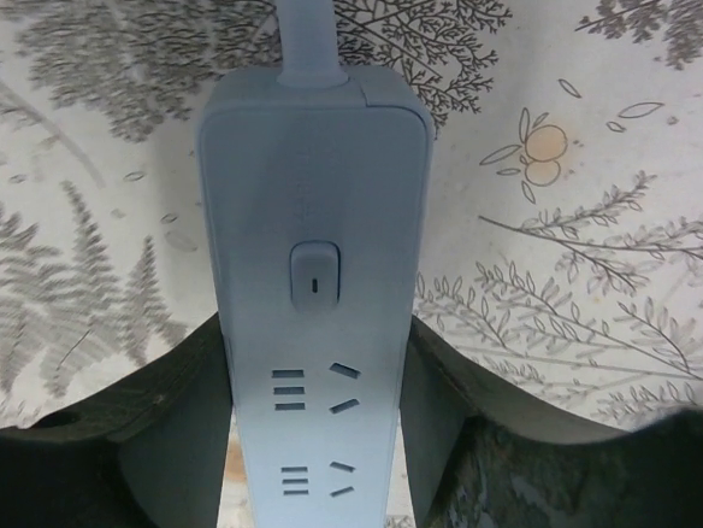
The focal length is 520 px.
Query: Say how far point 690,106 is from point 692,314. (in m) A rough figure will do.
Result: Estimated: 0.06m.
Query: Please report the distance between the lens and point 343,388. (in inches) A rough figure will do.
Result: Point 343,388 sits about 5in away.
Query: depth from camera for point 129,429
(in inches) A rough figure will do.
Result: The camera is 3in from point 129,429.
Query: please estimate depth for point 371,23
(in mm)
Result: It's 120mm away.
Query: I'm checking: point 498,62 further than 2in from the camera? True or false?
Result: true
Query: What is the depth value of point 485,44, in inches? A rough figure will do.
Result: I'd estimate 5in.
